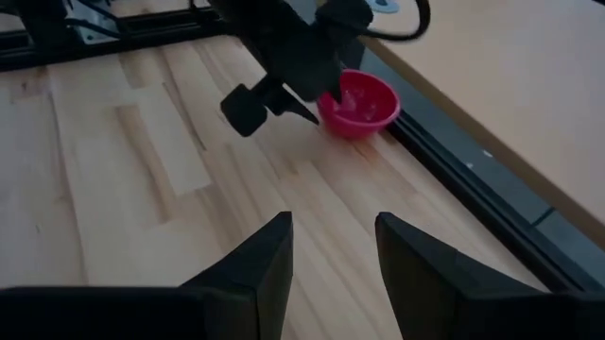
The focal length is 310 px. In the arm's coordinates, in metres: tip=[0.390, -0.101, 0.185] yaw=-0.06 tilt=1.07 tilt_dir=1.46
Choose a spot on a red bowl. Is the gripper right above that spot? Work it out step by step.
Red bowl: pixel (369, 109)
Spot straight below the gripper: below the picture
Error right in the picture ≈ 0.097 m
Error up in the picture ≈ 0.297 m
Picture right, in the arm's axes = (cos(yaw), sin(yaw)) = (cos(-0.06), sin(-0.06)) = (0.998, -0.060)
Picture up, in the arm's axes = (-sin(yaw), cos(yaw)) = (0.060, 0.998)
Move = error right × picture right + error up × picture up = 0.097 × (0.998, -0.060) + 0.297 × (0.060, 0.998) = (0.115, 0.291) m
Target = tip + move = (0.390, -0.101) + (0.115, 0.291) = (0.505, 0.190) m
Length of the move = √(0.115² + 0.291²) = 0.313 m
Lined up (within 0.02 m)? 0.313 ≥ 0.02, so no
